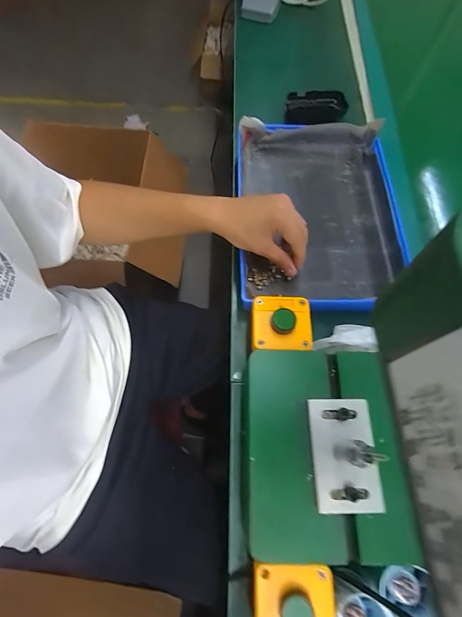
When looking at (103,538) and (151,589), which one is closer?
(103,538)

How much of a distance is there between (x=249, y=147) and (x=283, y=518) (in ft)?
1.71

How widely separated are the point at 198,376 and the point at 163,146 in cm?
89.7

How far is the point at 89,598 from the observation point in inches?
24.54

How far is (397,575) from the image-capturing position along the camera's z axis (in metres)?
0.31

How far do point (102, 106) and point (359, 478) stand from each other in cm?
191.9

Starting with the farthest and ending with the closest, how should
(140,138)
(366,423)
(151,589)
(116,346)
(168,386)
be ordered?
(140,138)
(151,589)
(168,386)
(116,346)
(366,423)

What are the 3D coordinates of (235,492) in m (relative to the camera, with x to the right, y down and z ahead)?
(0.005, 0.206, 0.352)

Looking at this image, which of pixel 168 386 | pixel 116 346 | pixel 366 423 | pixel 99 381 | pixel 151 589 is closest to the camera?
pixel 366 423

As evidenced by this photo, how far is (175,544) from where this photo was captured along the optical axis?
45.2 centimetres

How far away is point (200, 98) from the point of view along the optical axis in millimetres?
1664

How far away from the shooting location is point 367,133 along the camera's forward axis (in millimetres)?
529

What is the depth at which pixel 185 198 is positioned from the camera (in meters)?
0.41

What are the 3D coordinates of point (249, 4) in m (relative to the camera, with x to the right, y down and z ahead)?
(0.040, -0.661, 0.685)

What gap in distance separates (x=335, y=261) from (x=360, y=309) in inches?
3.41

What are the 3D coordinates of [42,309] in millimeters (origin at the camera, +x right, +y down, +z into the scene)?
(-213, 2, 355)

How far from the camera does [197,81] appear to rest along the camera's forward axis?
169.9 centimetres

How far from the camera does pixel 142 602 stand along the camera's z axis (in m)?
0.63

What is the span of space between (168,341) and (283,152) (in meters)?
0.40

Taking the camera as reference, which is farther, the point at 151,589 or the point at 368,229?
the point at 151,589

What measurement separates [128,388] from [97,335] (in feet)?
0.45

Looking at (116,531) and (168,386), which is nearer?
(116,531)

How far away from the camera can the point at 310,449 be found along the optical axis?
310 millimetres
